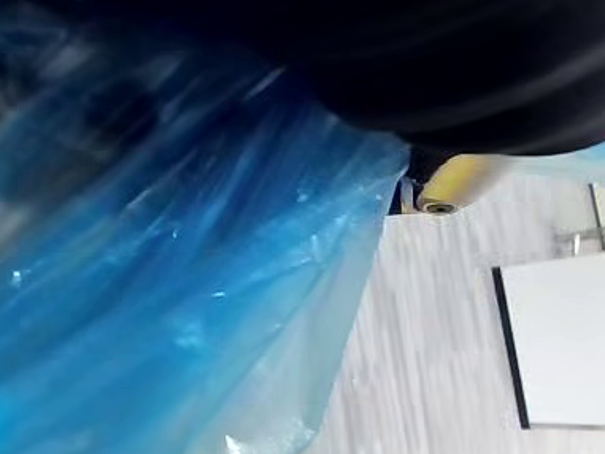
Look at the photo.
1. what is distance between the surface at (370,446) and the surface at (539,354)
4.8 ft.
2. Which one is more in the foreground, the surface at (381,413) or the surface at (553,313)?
The surface at (381,413).
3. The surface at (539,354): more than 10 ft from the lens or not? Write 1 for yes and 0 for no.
0
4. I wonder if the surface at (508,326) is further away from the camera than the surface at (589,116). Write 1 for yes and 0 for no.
1
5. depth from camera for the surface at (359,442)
4.0 ft.
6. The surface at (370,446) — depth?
4.1 ft.
